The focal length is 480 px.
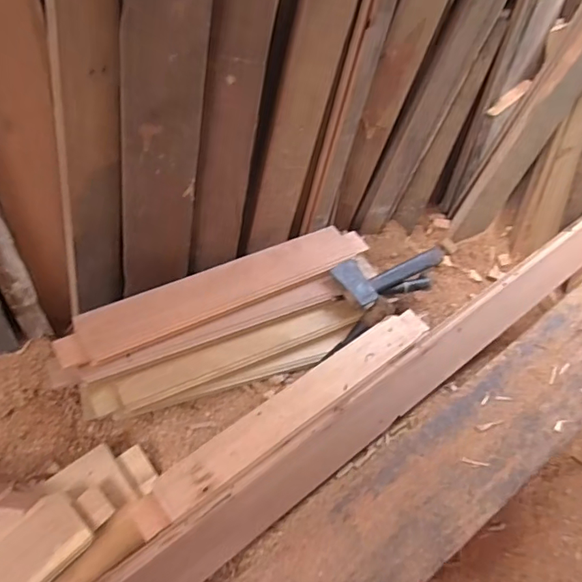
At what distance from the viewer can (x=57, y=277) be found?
2.850ft

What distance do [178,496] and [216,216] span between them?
530 mm

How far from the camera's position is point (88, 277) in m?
0.887

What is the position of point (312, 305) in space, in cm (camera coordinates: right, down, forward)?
(4.1, 3.2, 104.1)

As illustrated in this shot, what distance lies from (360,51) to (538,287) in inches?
27.55

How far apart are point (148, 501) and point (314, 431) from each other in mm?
314

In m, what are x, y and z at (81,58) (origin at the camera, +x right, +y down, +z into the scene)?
(-0.304, -0.334, 0.676)

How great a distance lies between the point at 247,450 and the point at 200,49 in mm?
671

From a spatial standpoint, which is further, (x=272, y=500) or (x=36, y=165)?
(x=272, y=500)

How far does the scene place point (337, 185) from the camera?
3.873ft

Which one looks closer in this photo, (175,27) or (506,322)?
(175,27)

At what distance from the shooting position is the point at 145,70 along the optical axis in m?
0.727

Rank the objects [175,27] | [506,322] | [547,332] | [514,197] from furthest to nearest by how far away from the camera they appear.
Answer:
[514,197], [506,322], [547,332], [175,27]

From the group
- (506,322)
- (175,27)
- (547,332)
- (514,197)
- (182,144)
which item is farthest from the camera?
(514,197)

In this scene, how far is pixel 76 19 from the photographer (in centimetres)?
64.3

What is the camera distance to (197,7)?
27.73 inches

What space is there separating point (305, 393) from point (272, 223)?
389mm

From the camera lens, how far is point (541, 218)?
155.2 cm

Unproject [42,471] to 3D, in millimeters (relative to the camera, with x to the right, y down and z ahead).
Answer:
(-465, 336, 842)

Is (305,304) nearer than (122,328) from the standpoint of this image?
No

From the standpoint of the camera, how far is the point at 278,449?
844 mm

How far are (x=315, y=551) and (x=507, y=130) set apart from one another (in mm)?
1182

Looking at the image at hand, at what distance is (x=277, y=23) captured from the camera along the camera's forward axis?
893 mm
